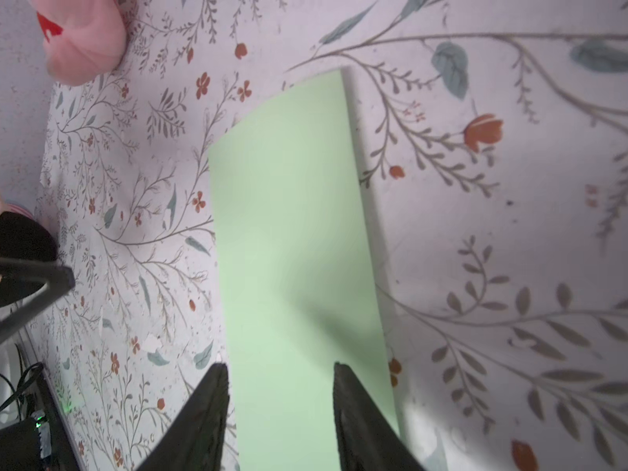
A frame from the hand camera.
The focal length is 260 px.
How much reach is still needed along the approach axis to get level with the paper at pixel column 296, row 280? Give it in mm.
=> 49 mm.
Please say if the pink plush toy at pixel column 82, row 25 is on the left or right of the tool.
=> Left.
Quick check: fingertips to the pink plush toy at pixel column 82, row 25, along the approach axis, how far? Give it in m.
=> 0.211 m.
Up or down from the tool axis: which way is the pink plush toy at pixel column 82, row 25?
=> Up.
